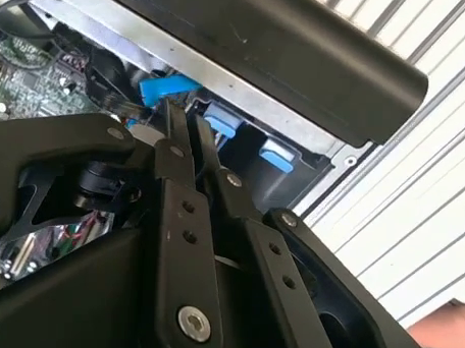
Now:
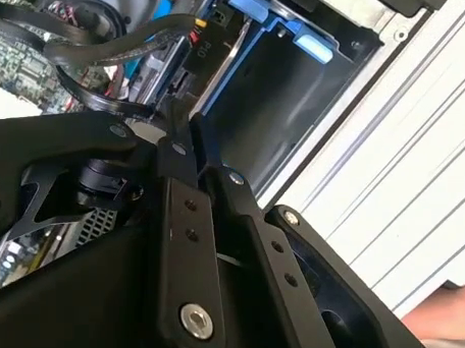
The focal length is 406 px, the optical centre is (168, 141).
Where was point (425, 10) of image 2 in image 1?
[372, 143]
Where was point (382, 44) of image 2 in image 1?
[334, 167]
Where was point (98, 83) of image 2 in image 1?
hidden
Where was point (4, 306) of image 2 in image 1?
on the gripper
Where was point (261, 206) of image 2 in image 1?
hidden
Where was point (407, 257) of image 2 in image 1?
[399, 285]
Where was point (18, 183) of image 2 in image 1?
on the gripper
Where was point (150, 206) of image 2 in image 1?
on the gripper
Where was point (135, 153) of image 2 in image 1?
on the gripper
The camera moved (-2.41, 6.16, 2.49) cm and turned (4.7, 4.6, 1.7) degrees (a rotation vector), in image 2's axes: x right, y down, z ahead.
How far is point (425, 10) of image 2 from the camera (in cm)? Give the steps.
Same point in image 1: (372, 143)
Lens distortion: small
Corrected for the turn = (372, 143) rotated by (-4.7, -4.6, -1.7) degrees = (334, 170)
Parallax in y = 170 − 10 = 160 px
Pixels from centre = 170 − 141 = 29 px
Depth = (focal length × move down − pixels from centre × move ahead) ÷ parallax = (406 × 6.16 − 29 × 2.49) ÷ 160 = (2500.96 − 72.21) ÷ 160 = 2428.75 ÷ 160 = 15.2 cm
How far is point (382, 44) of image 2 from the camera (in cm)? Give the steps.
Same point in image 1: (334, 167)
Lens distortion: small
Corrected for the turn = (334, 167) rotated by (-4.7, -4.6, -1.7) degrees = (299, 195)
Parallax in y = 195 − 44 = 151 px
Pixels from centre = 195 − 141 = 54 px
Depth = (focal length × move down − pixels from centre × move ahead) ÷ parallax = (406 × 6.16 − 54 × 2.49) ÷ 151 = (2500.96 − 134.46) ÷ 151 = 2366.5 ÷ 151 = 15.7 cm
